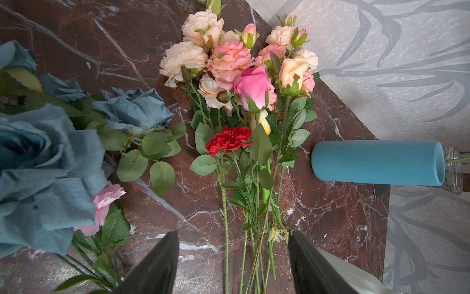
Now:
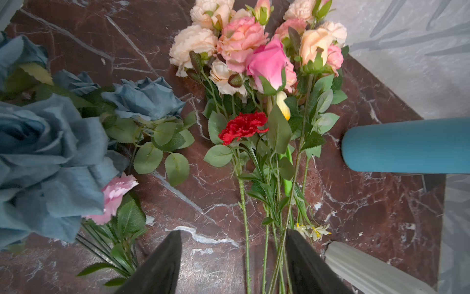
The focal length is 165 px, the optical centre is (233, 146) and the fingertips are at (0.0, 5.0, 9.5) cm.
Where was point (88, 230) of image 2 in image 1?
[72, 242]
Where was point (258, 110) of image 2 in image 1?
[242, 124]
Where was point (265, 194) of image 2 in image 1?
[246, 201]
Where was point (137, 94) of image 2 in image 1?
[130, 106]
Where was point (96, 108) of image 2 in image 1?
[84, 116]
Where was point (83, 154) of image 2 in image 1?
[79, 165]
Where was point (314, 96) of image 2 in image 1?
[290, 114]
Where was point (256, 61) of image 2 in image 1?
[244, 83]
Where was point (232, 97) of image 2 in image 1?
[218, 110]
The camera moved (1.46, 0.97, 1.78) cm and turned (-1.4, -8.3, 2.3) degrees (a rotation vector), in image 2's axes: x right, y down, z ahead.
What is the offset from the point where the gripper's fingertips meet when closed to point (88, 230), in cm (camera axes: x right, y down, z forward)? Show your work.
In image 1: (72, 242)
Lens distortion: small
Without the rotation = (72, 242) rotated by (1.4, 8.3, -2.3) degrees = (118, 231)
Shift in x = 118 - 88 = 30 px
Pixels from centre = 118 - 233 = -115 px
Depth = (focal length * move right - pixels from centre * move ahead) / shift = (165 * 1.46 - (-115) * 1.78) / 30 = (240.9 - (-204.7)) / 30 = 445.6 / 30 = 14.9 cm
Right of the camera: about -13.2 cm
Down from the camera: about 7.2 cm
Offset = (right, down, depth) - fingertips = (-13.2, 7.2, 14.9) - (0.0, 5.0, 9.5) = (-13.2, 2.2, 5.4) cm
Between the fingers? no
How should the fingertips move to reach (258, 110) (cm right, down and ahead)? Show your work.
In image 1: (242, 124)
Lens distortion: small
Without the rotation = (242, 124) rotated by (1.4, 8.3, -2.3) degrees = (265, 119)
Shift in y = 119 - 110 = 9 px, too small to triangulate
Estimated depth: about 27.3 cm
Right of the camera: about 4.0 cm
Down from the camera: about -5.5 cm
Offset = (right, down, depth) - fingertips = (4.0, -5.5, 27.3) - (0.0, 5.0, 9.5) = (4.0, -10.5, 17.8) cm
Between the fingers? no
